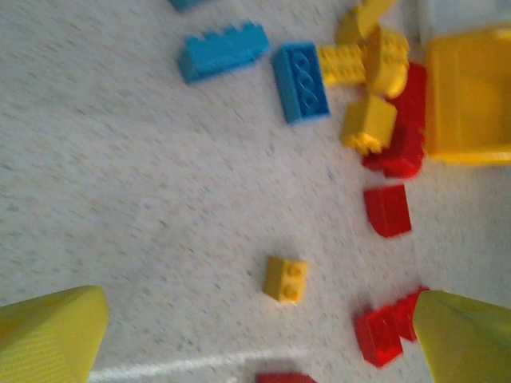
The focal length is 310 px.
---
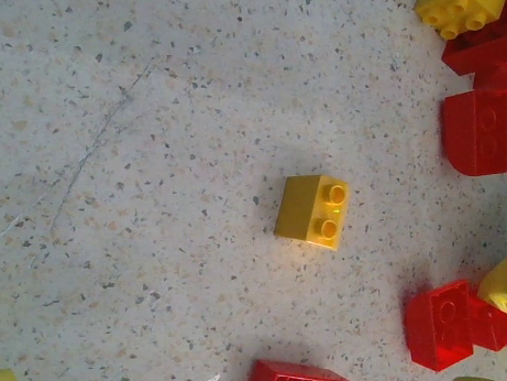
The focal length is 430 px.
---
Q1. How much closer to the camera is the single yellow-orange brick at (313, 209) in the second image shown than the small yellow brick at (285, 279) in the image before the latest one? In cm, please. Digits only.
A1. 3.8

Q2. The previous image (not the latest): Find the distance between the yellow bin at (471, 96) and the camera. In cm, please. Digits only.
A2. 37.0

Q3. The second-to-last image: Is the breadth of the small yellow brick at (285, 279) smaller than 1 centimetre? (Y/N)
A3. N.

